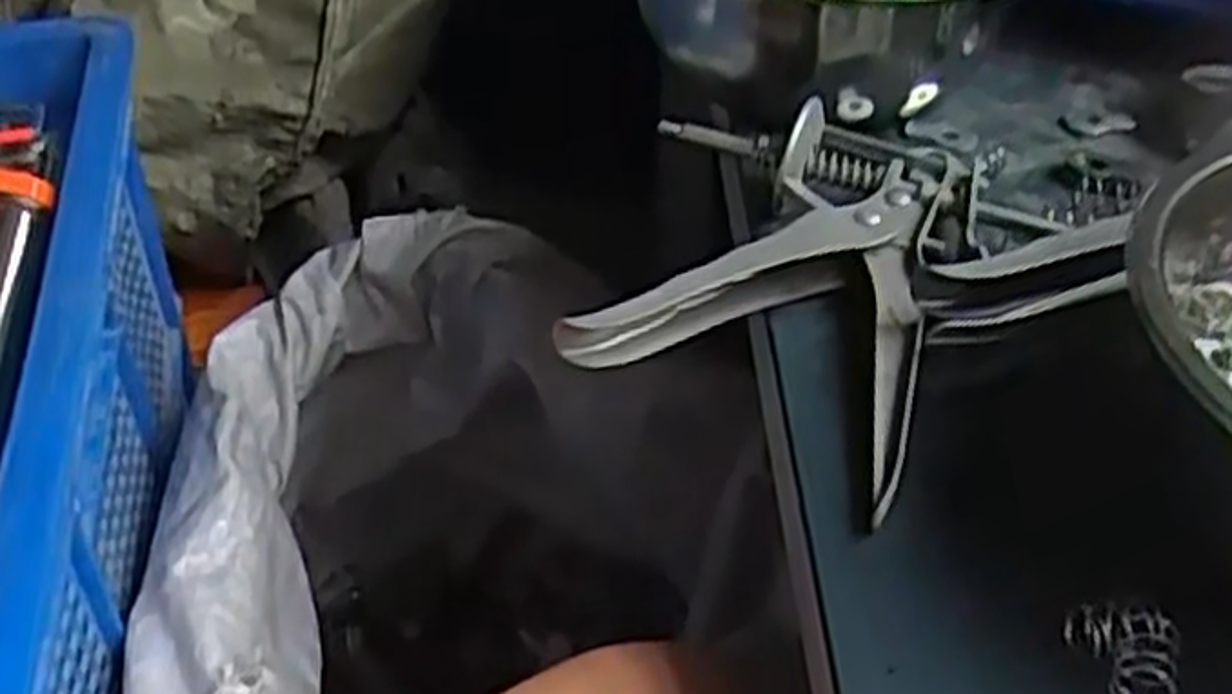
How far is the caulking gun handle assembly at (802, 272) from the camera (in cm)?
41.4
